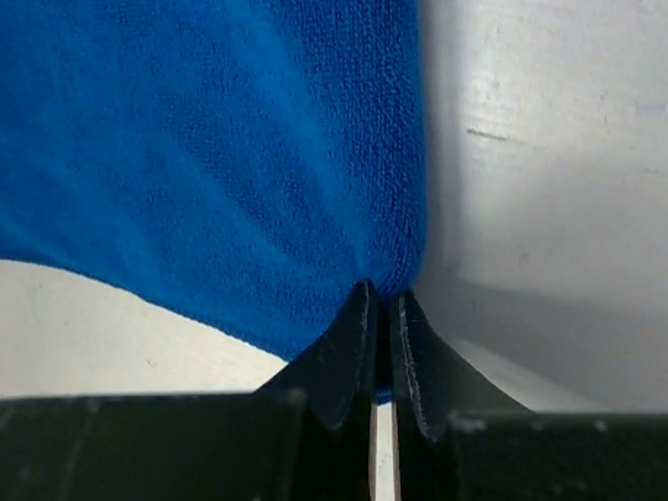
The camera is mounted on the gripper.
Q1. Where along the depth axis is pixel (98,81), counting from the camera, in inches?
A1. 7 inches.

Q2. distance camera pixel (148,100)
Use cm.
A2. 17 centimetres.

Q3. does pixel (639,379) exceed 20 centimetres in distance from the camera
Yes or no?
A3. No.

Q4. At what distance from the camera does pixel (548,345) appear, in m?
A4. 0.13 metres.

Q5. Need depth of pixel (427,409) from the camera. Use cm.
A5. 7 centimetres.

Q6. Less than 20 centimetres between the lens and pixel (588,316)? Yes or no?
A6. Yes.

